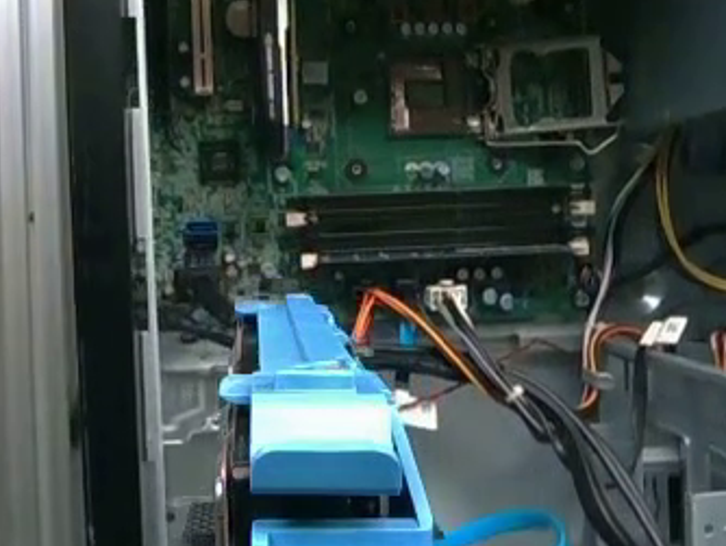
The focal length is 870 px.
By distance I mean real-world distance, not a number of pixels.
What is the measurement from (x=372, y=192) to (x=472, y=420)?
14.1 cm

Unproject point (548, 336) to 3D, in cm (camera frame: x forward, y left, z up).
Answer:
(48.4, -9.8, -3.3)

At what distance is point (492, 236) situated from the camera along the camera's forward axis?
0.456 metres

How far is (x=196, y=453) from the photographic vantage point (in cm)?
45.9

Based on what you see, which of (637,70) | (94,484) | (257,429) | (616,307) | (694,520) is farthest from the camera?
(616,307)

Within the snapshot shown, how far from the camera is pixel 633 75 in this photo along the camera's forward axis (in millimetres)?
437

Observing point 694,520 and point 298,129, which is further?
point 298,129

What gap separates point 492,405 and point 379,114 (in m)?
0.173

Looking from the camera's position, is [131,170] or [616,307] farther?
[616,307]

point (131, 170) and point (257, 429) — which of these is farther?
point (131, 170)

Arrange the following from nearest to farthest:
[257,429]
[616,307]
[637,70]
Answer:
[257,429]
[637,70]
[616,307]

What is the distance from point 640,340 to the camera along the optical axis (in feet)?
1.481

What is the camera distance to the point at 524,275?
471 mm

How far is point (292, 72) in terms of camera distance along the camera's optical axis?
376 millimetres

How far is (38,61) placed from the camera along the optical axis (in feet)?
1.436

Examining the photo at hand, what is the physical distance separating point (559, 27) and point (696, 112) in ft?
0.337

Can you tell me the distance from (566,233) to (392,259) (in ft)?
0.307

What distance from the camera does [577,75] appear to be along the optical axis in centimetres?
46.0

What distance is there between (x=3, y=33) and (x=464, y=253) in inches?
10.58

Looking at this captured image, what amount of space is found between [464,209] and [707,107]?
0.126 m

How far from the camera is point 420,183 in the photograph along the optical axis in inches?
18.11

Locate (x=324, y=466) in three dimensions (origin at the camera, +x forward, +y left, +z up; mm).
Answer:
(109, 5, -24)

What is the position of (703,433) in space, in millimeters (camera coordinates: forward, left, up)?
(391, -142, -67)
